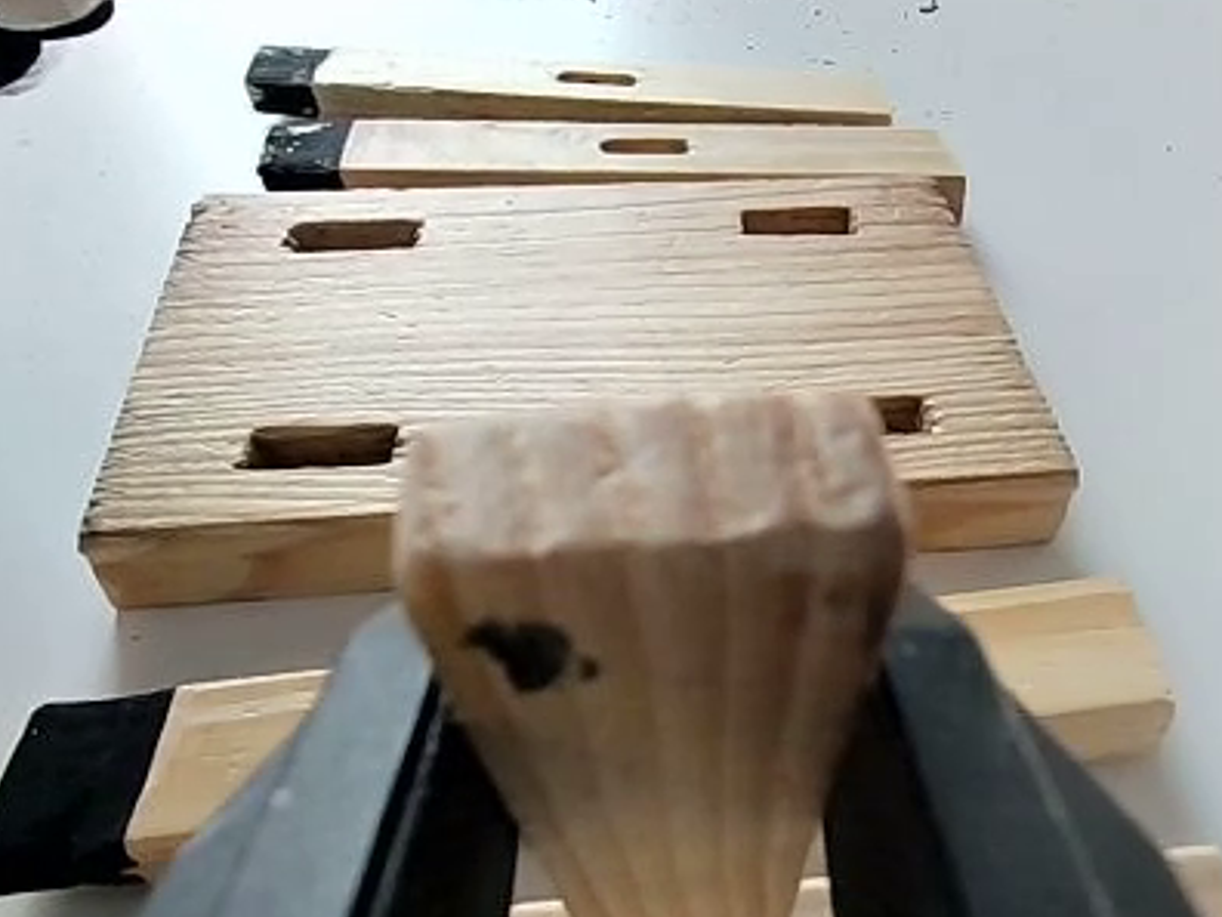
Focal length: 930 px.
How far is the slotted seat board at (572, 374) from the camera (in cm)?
23.1
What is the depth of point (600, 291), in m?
0.253
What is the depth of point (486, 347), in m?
0.238
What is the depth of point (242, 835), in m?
0.062
